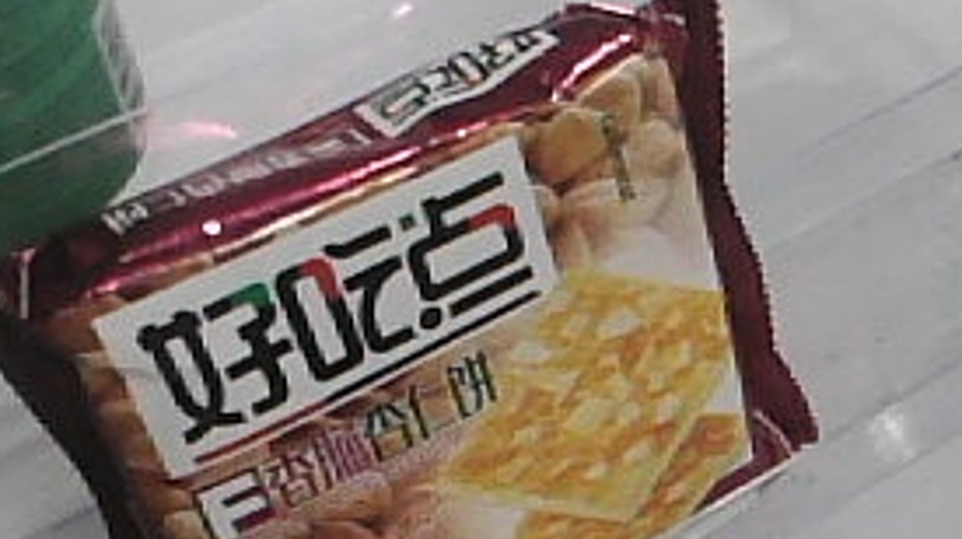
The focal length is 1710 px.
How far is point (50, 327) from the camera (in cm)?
28.4
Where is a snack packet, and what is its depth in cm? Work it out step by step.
Location: (411, 362)
Endpoints: (102, 512), (739, 225)
Size in the image = sqrt((739 - 102)^2 + (512 - 225)^2) = 699 px
Physical size: about 13.6 cm
Depth = focal length * physical size / size in the image = 1710 * 13.6 / 699 = 33.3 cm
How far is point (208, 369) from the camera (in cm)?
29.8
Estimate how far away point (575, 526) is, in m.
0.362
